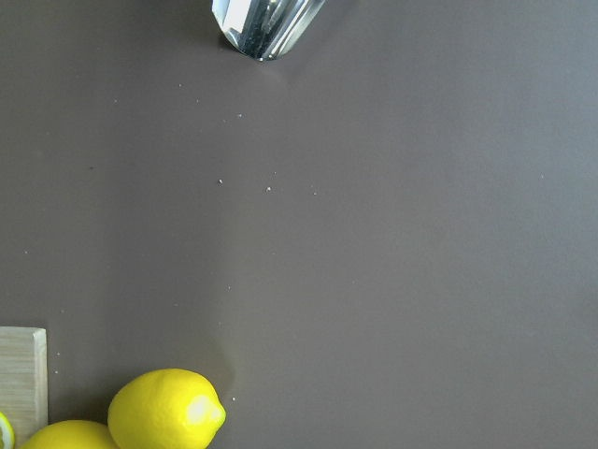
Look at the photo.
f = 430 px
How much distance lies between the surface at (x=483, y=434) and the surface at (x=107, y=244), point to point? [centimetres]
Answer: 35.6 cm
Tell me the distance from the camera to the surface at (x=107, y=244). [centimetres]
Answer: 36.1 cm
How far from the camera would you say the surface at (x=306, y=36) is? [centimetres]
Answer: 35.0 cm
